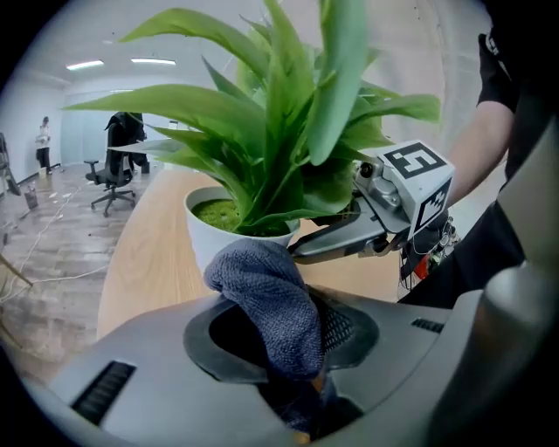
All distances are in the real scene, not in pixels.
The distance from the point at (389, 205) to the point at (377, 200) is 1.6 centimeters.
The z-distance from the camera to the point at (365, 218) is 13.4 centimeters.
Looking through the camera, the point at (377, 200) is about 13.6 centimeters away.
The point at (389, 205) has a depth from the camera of 12.5 centimeters.
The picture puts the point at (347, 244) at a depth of 12.6 centimeters.
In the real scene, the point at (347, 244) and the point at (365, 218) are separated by 3.9 centimeters, point to point.
